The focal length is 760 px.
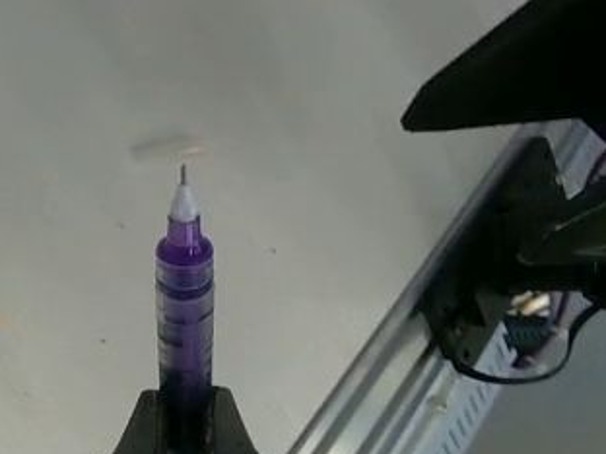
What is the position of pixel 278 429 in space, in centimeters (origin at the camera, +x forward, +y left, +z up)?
(40.4, 1.3, -10.9)

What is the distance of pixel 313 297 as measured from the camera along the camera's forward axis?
42.9 cm

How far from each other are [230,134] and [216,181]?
0.084 feet

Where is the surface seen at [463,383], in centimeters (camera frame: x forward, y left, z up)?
(53.9, -11.0, -10.9)

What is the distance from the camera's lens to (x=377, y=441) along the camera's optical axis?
1.528ft

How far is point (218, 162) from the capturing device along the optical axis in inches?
14.91

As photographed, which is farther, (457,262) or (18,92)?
(457,262)

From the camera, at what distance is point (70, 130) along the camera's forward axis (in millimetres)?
316

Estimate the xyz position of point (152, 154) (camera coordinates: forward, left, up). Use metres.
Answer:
(0.348, 0.069, 0.033)

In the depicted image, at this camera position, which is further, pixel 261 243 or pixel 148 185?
pixel 261 243

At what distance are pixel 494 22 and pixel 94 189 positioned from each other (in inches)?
14.65

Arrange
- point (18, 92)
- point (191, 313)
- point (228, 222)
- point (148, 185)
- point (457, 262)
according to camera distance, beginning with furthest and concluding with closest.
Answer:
point (457, 262) → point (228, 222) → point (148, 185) → point (18, 92) → point (191, 313)

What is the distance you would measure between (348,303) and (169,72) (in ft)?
0.570

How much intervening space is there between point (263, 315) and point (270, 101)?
112 mm

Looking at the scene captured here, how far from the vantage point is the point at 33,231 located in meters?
0.300

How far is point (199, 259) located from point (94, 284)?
8.60 inches

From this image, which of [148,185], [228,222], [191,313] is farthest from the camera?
[228,222]

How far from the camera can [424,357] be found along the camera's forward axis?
507 mm

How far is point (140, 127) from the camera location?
344mm

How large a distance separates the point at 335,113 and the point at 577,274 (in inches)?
7.47

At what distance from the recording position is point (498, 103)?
0.203m

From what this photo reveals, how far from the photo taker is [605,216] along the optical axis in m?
0.170
